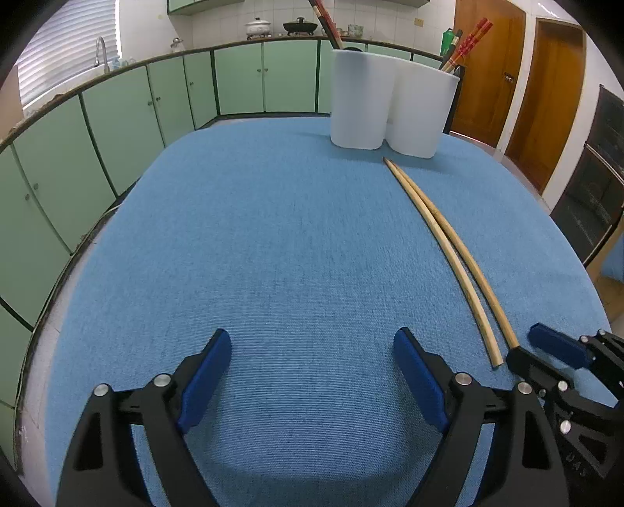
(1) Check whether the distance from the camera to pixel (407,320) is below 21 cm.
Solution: yes
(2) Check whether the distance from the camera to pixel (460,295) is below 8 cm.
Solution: no
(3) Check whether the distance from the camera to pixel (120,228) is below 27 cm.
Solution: yes
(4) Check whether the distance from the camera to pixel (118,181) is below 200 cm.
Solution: yes
